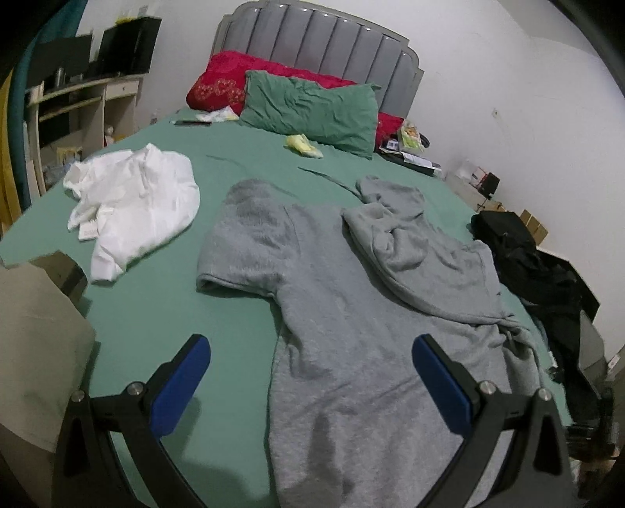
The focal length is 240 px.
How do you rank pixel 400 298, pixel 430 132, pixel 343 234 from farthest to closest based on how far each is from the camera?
pixel 430 132 > pixel 343 234 > pixel 400 298

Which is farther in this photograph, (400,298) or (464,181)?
(464,181)

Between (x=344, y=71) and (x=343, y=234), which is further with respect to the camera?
(x=344, y=71)

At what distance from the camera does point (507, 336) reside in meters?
0.321

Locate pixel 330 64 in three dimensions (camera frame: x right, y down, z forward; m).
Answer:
(0.133, -1.396, 1.219)

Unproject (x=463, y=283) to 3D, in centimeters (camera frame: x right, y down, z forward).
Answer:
(29.1, 3.2, 39.4)

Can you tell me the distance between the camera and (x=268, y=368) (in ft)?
0.708

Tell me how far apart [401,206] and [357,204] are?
4.77 inches

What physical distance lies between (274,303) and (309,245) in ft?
0.353

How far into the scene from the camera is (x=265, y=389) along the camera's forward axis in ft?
0.652

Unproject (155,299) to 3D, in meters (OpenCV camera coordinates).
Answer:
(-0.175, 0.037, 0.227)

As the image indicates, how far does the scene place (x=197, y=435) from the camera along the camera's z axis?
14.7 centimetres

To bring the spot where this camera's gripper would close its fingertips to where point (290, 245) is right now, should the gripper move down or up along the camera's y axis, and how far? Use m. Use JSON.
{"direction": "up", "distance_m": 0.064}

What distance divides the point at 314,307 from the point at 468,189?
2239 mm

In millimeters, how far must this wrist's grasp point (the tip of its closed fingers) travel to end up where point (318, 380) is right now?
93

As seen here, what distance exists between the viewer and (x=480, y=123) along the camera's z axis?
1586 mm

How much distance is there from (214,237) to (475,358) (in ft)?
1.316

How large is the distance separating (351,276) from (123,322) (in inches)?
11.35

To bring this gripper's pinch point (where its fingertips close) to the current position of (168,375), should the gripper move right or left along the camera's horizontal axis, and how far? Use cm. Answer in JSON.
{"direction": "left", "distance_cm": 5.5}

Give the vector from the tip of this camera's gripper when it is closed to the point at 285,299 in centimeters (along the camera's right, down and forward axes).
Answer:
(-2.7, 0.0, 12.2)

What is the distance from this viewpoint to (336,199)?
53.9 cm

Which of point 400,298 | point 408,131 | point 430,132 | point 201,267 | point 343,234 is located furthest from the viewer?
point 430,132

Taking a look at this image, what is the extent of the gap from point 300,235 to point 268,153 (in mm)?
448

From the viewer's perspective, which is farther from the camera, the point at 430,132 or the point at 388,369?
the point at 430,132

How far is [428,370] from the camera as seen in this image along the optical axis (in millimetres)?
89

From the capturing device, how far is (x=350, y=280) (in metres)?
0.315

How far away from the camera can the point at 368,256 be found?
0.352m
